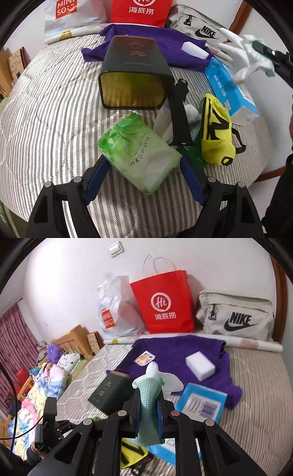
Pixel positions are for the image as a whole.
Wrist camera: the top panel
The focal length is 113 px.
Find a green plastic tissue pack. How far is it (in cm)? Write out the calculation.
Location: (139, 155)
Endpoints: (119, 173), (156, 133)
Span in the image = √((156 - 119)² + (173 - 133)²) = 54 px
Physical span ≈ 5.2 cm
Distance from the camera = focal length × physical span / span in the image = 113 × 5.2 / 54 = 10.9 cm
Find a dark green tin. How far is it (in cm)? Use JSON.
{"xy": [135, 73], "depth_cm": 9.8}
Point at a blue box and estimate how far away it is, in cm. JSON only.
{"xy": [230, 88], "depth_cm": 15.8}
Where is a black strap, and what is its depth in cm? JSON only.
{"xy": [180, 117], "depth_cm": 13.7}
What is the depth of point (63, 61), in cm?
17.8
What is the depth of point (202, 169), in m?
0.130
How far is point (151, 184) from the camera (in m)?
0.094
